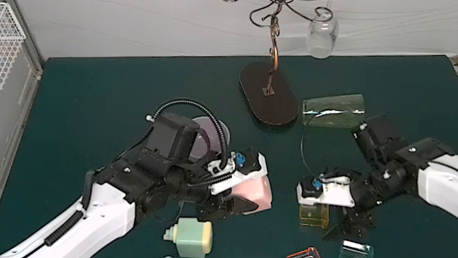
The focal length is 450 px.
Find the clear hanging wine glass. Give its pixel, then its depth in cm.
(323, 32), 100.6 cm
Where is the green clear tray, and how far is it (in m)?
(354, 255), 0.917 m
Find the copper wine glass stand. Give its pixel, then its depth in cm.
(268, 88), 114.2 cm
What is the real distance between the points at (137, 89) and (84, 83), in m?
0.143
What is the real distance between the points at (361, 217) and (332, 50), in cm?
41.7
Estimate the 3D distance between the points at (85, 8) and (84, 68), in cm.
18.3
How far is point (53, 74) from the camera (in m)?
1.220
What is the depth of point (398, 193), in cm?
70.8
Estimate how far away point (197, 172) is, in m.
0.695
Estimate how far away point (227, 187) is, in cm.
68.1
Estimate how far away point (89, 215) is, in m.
0.526
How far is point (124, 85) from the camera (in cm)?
119.2
